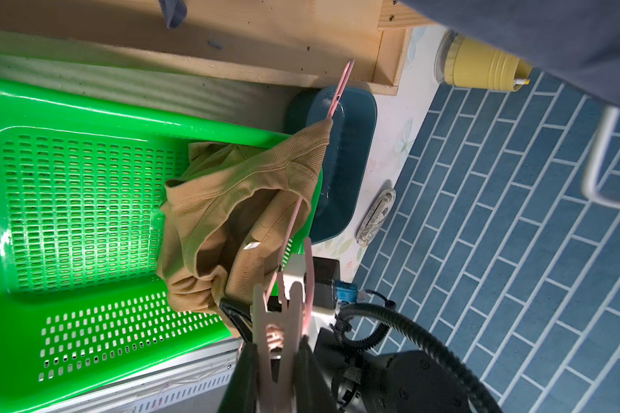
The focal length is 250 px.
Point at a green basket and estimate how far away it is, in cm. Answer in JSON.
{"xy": [47, 315], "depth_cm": 28.8}
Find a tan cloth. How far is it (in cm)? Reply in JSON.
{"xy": [240, 186], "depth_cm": 24.6}
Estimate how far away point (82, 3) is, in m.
0.223
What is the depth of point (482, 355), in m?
0.588
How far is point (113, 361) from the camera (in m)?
0.277
